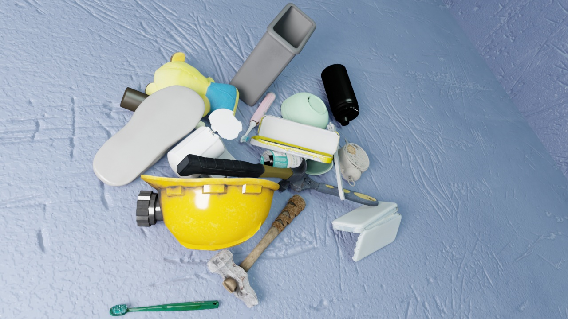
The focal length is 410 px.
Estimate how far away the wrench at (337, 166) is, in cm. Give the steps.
Opposite edges: (330, 122), (343, 200)
Actual size across the view ≈ 21.4 cm
Apparent size = √((343 − 330)² + (200 − 122)²) = 79 px
Depth = focal length × actual size / apparent size = 410 × 21.4 / 79 = 111.1 cm
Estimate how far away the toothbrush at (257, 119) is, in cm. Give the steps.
Opposite edges: (273, 92), (240, 142)
Actual size across the view ≈ 15.7 cm
Apparent size = √((273 − 240)² + (142 − 92)²) = 60 px
Depth = focal length × actual size / apparent size = 410 × 15.7 / 60 = 107.3 cm
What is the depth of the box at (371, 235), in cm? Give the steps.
Opposite edges: (345, 231), (396, 203)
Actual size across the view ≈ 15.3 cm
Apparent size = √((396 − 345)² + (231 − 203)²) = 58 px
Depth = focal length × actual size / apparent size = 410 × 15.3 / 58 = 108.2 cm
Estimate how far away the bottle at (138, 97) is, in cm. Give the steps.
Opposite edges: (122, 95), (204, 125)
Actual size across the view ≈ 19.2 cm
Apparent size = √((204 − 122)² + (125 − 95)²) = 87 px
Depth = focal length × actual size / apparent size = 410 × 19.2 / 87 = 90.5 cm
